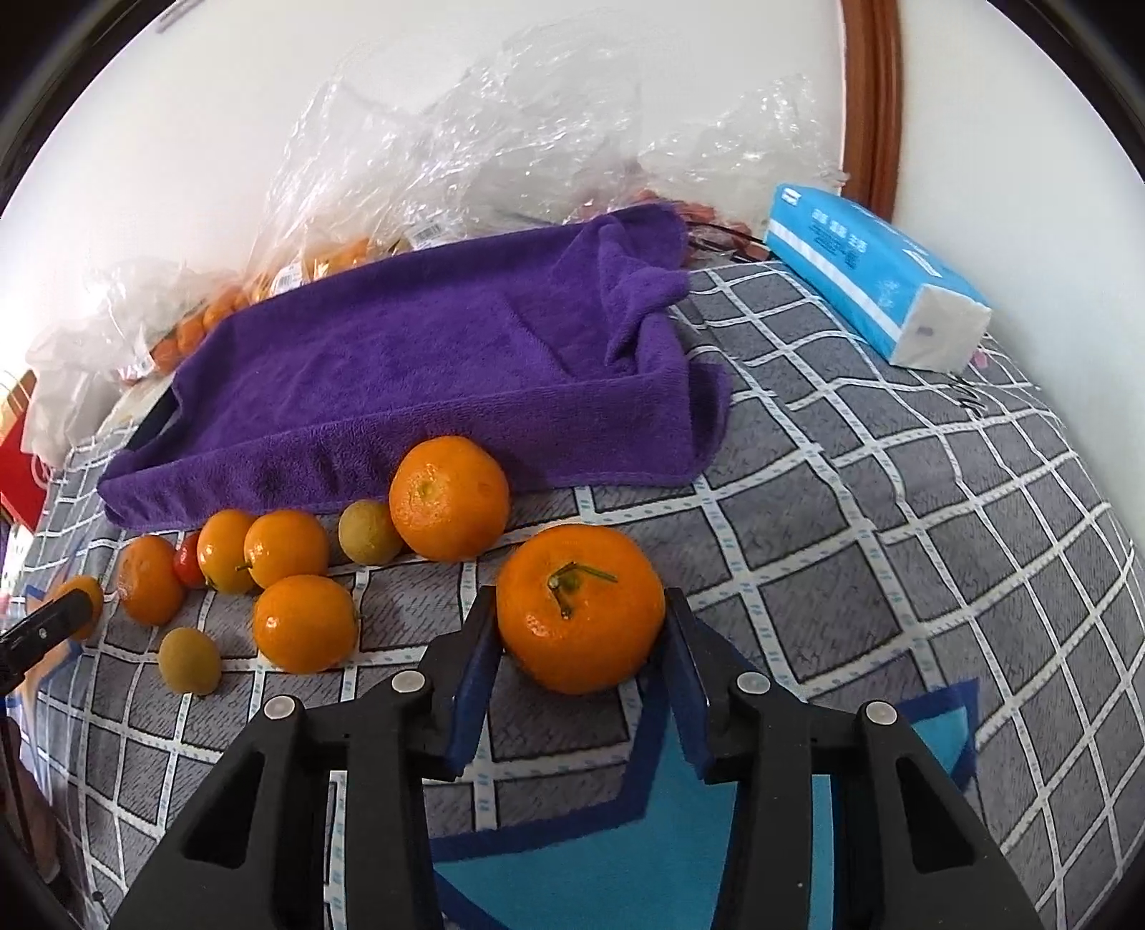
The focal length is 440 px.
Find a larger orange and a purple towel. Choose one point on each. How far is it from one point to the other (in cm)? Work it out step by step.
Larger orange: pixel (578, 592), depth ≈ 9.6 cm
Purple towel: pixel (534, 343), depth ≈ 20.7 cm
Difference in the image plane ≈ 9.6 cm
Depth difference = 20.7 - 9.6 = 11.1 cm
Straight-line distance = √(difference in the image plane² + depth difference²) = √(9.6² + 11.1²) = 14.7 cm
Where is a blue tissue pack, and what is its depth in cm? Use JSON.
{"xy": [924, 317], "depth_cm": 16.2}
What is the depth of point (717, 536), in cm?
13.7
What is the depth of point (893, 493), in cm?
13.4
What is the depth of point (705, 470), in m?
0.157
